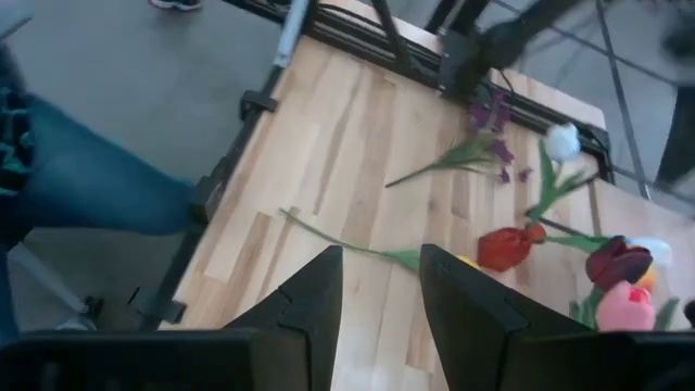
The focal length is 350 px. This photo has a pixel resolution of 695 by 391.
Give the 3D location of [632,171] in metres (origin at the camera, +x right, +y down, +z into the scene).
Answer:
(1.821, -0.167, 2.240)

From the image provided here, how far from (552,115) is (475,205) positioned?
35.2 centimetres

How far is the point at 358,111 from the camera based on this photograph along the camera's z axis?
66.5cm

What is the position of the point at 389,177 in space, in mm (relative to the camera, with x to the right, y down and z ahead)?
(71, -34, 617)

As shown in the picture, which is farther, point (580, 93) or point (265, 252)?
point (580, 93)

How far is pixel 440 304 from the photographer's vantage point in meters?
0.088

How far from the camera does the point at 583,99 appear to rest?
2.444 m

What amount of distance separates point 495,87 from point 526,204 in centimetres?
27.5

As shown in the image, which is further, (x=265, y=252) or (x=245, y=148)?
(x=245, y=148)

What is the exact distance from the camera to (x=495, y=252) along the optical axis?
0.565 metres

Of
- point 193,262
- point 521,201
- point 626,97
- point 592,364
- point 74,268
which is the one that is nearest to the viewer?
point 592,364

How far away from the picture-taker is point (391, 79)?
72.9cm

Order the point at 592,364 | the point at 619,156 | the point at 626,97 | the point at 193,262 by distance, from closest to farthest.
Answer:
the point at 592,364 < the point at 193,262 < the point at 619,156 < the point at 626,97

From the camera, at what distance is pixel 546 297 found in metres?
0.601

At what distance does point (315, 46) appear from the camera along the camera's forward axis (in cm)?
70.9

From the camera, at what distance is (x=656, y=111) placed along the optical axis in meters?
2.650

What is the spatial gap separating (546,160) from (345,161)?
0.991 ft

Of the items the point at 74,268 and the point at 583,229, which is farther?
the point at 74,268

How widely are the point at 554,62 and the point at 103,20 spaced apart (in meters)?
2.744

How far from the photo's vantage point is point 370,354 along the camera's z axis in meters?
0.478

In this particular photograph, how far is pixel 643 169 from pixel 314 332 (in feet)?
9.644

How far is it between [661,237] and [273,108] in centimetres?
64.7

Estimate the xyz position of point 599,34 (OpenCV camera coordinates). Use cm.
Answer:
(212.6, -137.7, 295.4)
